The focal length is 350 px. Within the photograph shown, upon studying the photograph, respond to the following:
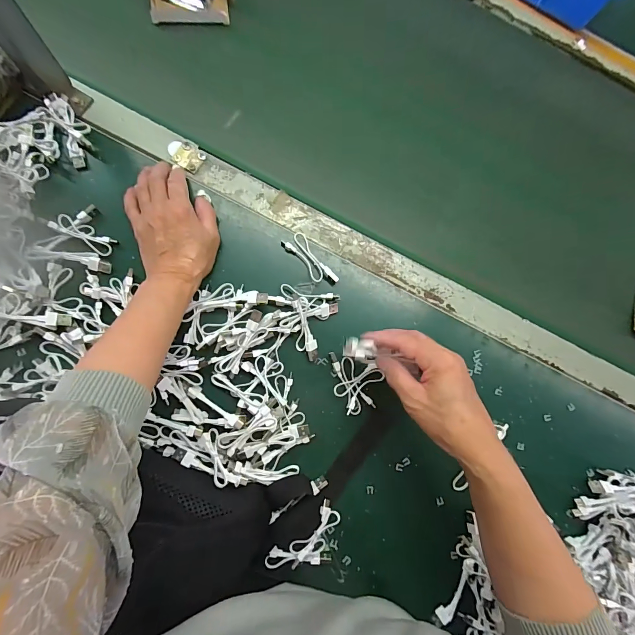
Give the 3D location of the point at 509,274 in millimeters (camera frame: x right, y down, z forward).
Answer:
(319, -71, 576)

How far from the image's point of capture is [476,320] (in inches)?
17.05

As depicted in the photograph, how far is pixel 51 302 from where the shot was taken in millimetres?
371

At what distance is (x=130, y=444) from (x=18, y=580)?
0.10 m

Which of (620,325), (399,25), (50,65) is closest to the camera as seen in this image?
(50,65)

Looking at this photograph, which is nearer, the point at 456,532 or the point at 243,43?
the point at 456,532

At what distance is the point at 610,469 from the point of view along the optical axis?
416mm

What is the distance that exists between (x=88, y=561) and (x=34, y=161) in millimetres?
402

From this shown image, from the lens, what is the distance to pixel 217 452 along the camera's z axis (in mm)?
364

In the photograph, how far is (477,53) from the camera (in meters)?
0.53

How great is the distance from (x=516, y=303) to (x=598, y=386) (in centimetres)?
17.1

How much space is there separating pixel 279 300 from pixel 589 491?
42.8 centimetres

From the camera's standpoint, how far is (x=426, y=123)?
616 millimetres

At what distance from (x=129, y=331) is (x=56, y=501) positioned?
13.3 centimetres

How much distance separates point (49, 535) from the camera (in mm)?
176

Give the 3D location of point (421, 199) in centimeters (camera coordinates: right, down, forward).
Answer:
(19.8, -22.4, 66.2)

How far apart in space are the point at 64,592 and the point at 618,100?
2.632ft

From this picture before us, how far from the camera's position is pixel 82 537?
18.8 centimetres

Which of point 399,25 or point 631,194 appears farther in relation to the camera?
point 399,25

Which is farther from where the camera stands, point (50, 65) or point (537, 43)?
point (537, 43)

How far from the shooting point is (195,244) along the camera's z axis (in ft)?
1.21

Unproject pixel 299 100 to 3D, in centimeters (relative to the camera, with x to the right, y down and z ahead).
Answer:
(-3.4, -41.3, 66.0)

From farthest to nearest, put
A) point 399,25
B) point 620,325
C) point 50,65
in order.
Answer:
point 399,25, point 620,325, point 50,65
